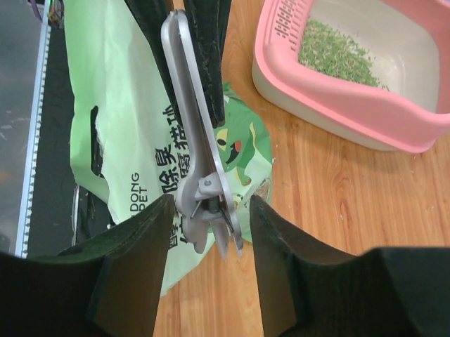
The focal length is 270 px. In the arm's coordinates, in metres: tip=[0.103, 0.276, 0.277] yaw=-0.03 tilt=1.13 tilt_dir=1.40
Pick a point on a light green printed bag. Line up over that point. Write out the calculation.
Light green printed bag: pixel (114, 74)
Spot straight below the gripper: (211, 202)
Gap right in the image ≈ -0.066 m
Gap up in the image ≈ 0.118 m
Image right, in the arm's axes = (cos(yaw), sin(yaw)) = (cos(-0.03), sin(-0.03)) = (1.000, -0.030)
Image up, in the arm's axes = (-sin(yaw), cos(yaw)) = (0.030, 1.000)
Move = gap right · image right + gap up · image up = -0.066 · (1.000, -0.030) + 0.118 · (0.030, 1.000) = (-0.062, 0.120) m
Target = tip + move = (0.103, 0.276) + (-0.062, 0.120) = (0.041, 0.396) m
Distance to move = √((-0.062)² + 0.120²) = 0.135 m
Lined up before the move (within 0.02 m)? 0.135 ≥ 0.02, so no
